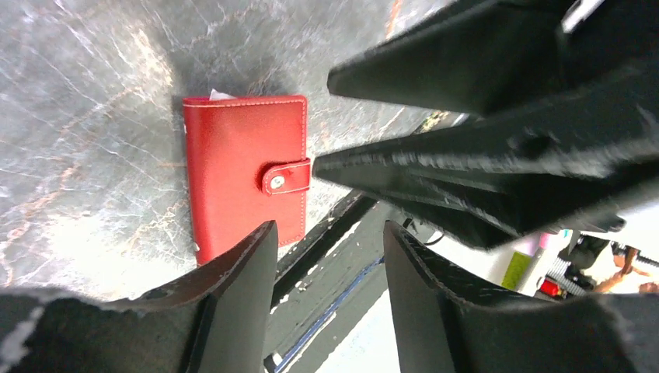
Tell me whether the red cover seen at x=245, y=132 is left or right of the end effector. Tell me briefly.
Confirmed: left.
